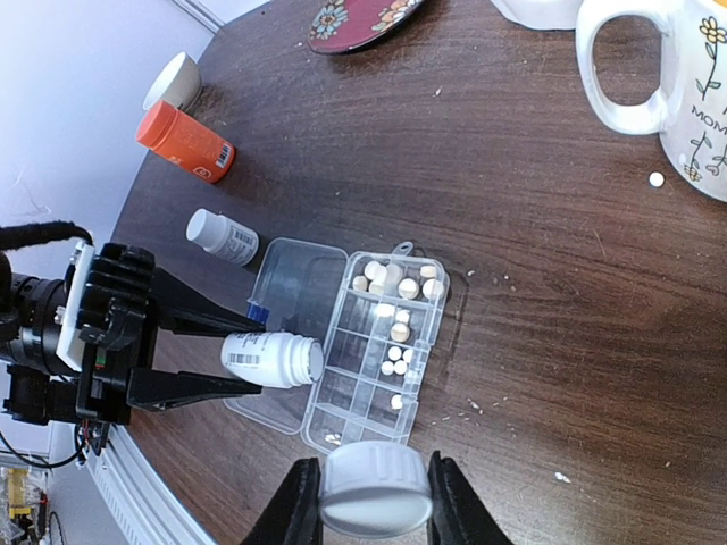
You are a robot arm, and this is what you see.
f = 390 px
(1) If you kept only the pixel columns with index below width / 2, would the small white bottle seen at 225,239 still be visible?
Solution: yes
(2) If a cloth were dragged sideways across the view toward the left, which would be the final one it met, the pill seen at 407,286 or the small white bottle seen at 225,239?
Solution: the small white bottle
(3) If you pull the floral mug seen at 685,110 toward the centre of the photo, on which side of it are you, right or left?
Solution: left
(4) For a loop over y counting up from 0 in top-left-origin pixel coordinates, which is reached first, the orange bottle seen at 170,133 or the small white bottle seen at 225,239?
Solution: the orange bottle
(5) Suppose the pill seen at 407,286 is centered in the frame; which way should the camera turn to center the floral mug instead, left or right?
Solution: right
